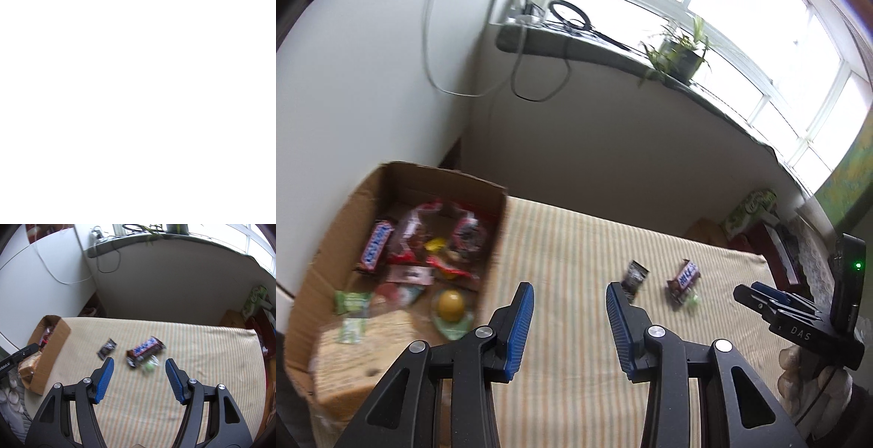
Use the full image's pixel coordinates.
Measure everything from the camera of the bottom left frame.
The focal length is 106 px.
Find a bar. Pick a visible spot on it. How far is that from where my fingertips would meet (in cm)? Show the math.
Where the fingertips would meet: at (139, 361), depth ~ 12.9 cm
Bar: at (146, 348), depth ~ 20.5 cm
Ahead = object depth - fingertip depth = 20.5 - 12.9 = 7.6 cm
Right of the fingertips ~ 1.5 cm
Down from the fingertips ~ -0.5 cm
Total distance = sqrt(ahead**2 + right**2 + down**2) = sqrt(7.6**2 + 1.5**2 + (-0.5)**2) = 7.8 cm
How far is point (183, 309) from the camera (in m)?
0.644
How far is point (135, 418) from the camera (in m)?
0.148
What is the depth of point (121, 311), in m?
0.808
